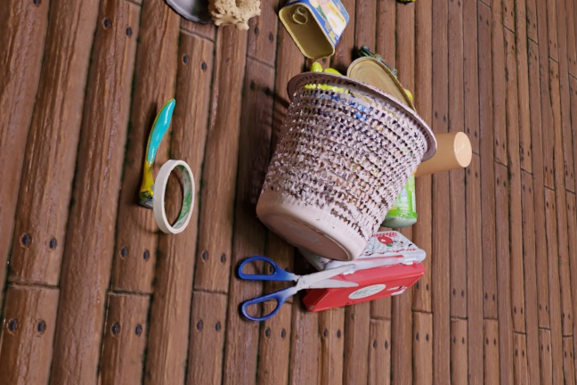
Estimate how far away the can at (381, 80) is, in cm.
128.6
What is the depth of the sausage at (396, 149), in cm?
121.9
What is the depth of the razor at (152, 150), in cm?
96.7
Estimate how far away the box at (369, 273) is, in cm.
120.0
